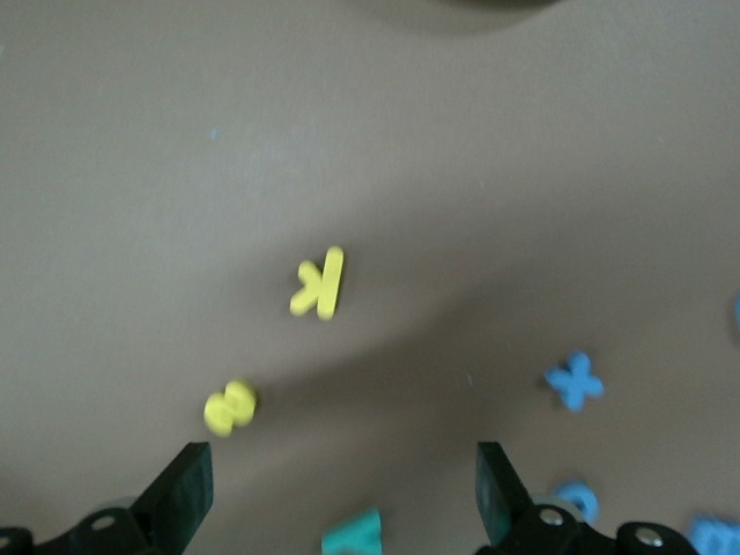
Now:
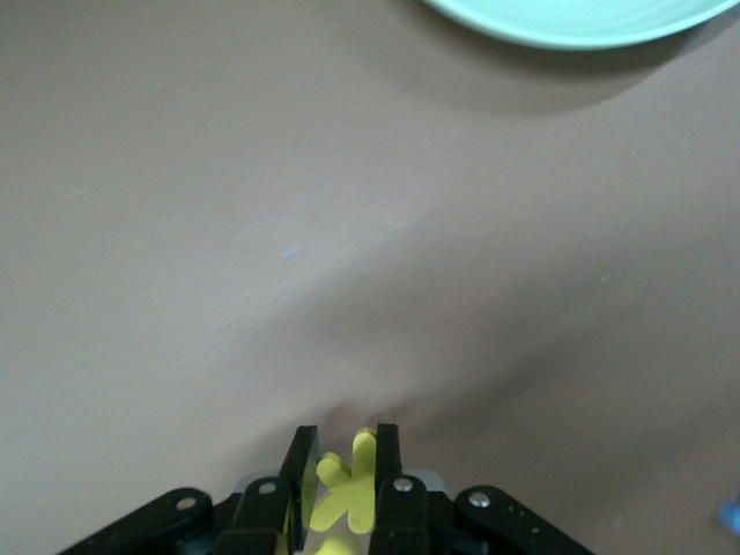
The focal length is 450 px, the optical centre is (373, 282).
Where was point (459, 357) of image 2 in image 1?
[354, 243]
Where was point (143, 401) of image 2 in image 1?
[70, 261]
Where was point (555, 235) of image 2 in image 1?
[443, 147]
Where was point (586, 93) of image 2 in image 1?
[482, 25]
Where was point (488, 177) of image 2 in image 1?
[392, 90]
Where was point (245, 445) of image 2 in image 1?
[164, 305]
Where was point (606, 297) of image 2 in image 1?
[478, 204]
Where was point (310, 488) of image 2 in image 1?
on the gripper
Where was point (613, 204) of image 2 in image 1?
[493, 126]
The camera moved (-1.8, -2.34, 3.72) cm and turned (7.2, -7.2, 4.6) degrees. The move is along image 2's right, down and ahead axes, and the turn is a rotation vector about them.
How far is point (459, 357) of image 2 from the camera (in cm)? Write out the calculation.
Match in image 1: (354, 243)
Lens distortion: small
Corrected for the turn = (354, 243) rotated by (-7.2, 7.2, -4.6) degrees = (410, 299)
Disparity in y = 299 - 357 = -58 px
Pixels from centre = 299 - 282 = 17 px
Depth = (focal length * move down - pixels from centre * move ahead) / disparity = (450 * (-2.34) - 17 * 3.72) / (-58) = (-1053 - 63.24) / (-58) = -1116.24 / (-58) = 19.2 cm
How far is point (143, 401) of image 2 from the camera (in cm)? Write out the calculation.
Match in image 1: (70, 261)
Lens distortion: small
Corrected for the turn = (70, 261) rotated by (-7.2, 7.2, -4.6) degrees = (146, 338)
Disparity in y = 338 - 401 = -63 px
Pixels from centre = 338 - 282 = 56 px
Depth = (focal length * move down - pixels from centre * move ahead) / disparity = (450 * (-2.34) - 56 * 3.72) / (-63) = (-1053 - 208.32) / (-63) = -1261.32 / (-63) = 20.0 cm
